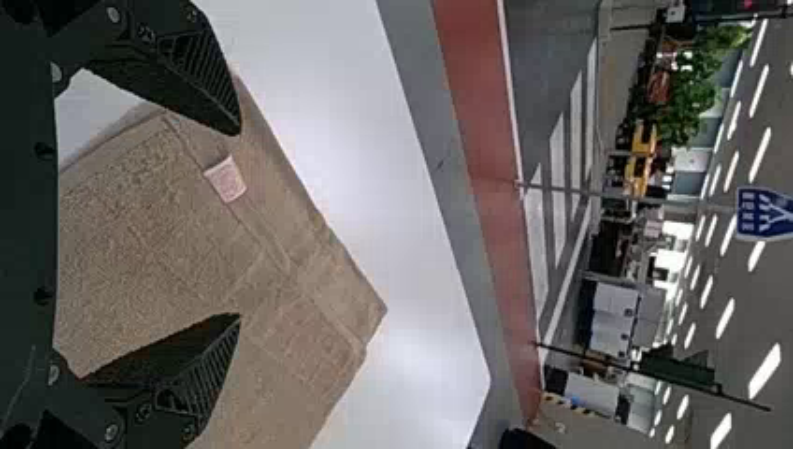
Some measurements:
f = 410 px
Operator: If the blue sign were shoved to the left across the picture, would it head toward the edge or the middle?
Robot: the middle
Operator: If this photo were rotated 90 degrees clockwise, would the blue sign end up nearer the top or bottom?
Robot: bottom
